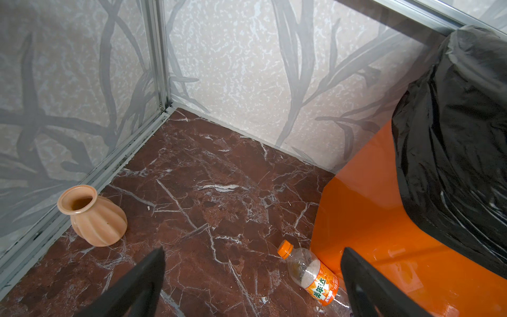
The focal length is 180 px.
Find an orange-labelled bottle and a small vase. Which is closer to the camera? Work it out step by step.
Orange-labelled bottle: at (312, 274), depth ≈ 32.3 cm
Small vase: at (93, 219), depth ≈ 24.5 cm
Comparison: 24.5 < 32.3
Answer: small vase
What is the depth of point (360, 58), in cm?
37.5
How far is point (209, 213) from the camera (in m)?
0.392
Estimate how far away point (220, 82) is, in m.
0.497
